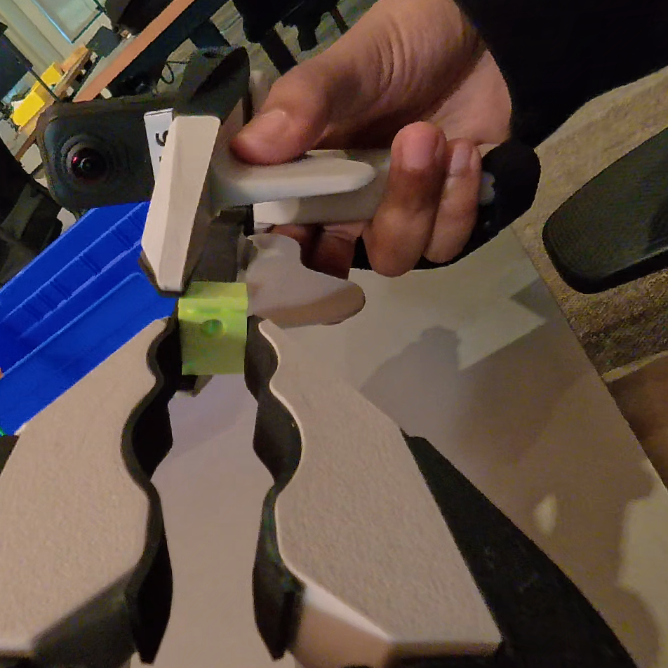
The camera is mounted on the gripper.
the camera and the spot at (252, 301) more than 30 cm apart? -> no
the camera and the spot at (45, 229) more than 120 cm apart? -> yes
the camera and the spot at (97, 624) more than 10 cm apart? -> no
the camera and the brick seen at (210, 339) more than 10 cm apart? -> yes
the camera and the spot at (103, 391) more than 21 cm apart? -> no
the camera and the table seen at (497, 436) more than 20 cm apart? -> yes
